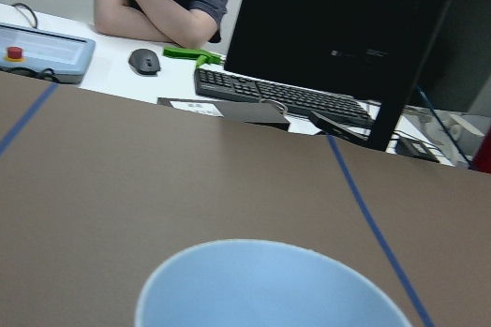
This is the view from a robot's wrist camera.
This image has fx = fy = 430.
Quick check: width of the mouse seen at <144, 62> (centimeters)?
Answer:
6.9
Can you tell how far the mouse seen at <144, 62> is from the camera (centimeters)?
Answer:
98.5
